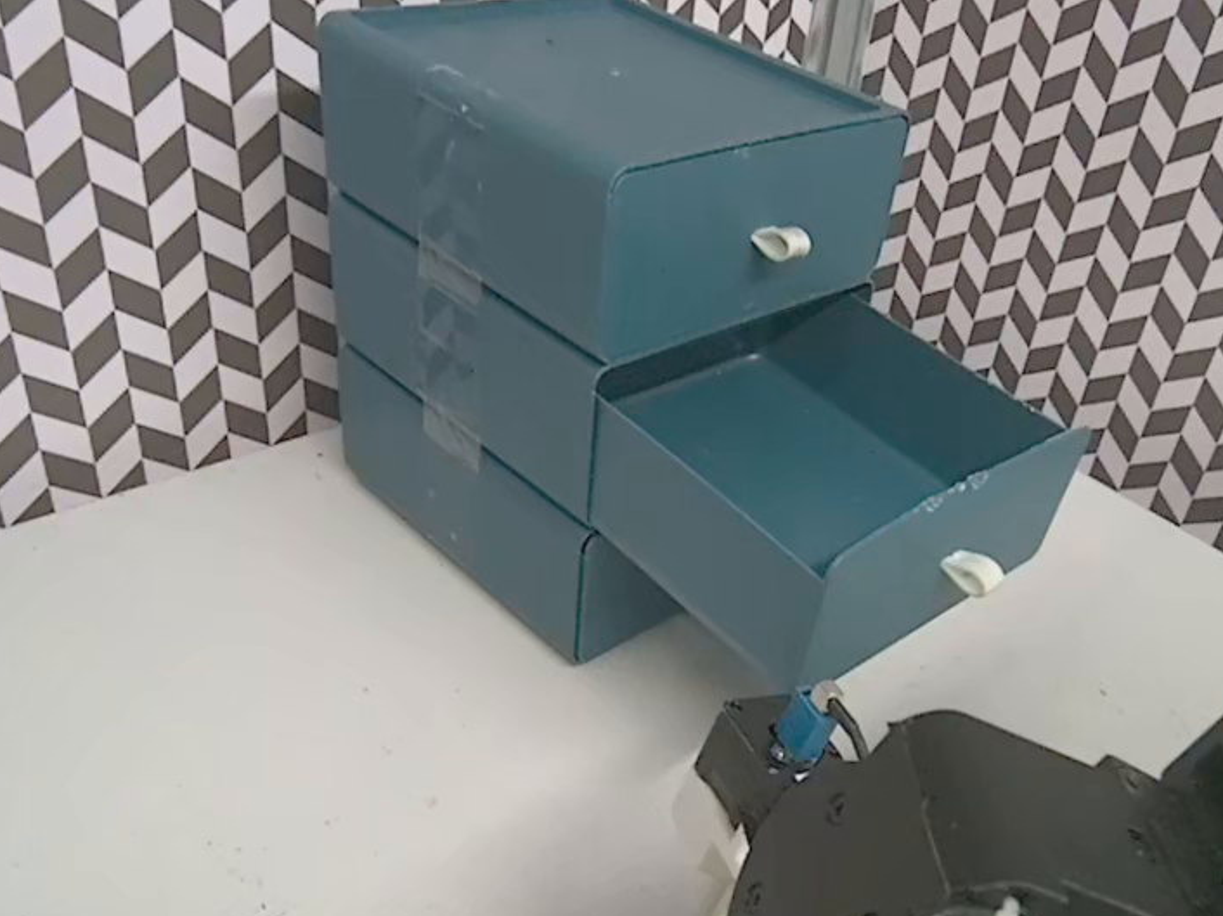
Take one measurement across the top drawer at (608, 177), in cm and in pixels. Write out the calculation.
Physical size ≈ 27.4 cm
Edges: (321, 61), (865, 282)
Apparent size = sqrt((865 - 321)^2 + (282 - 61)^2) = 587 px
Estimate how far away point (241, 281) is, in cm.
64.7
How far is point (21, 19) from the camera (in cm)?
51.3
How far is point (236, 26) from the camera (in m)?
0.581
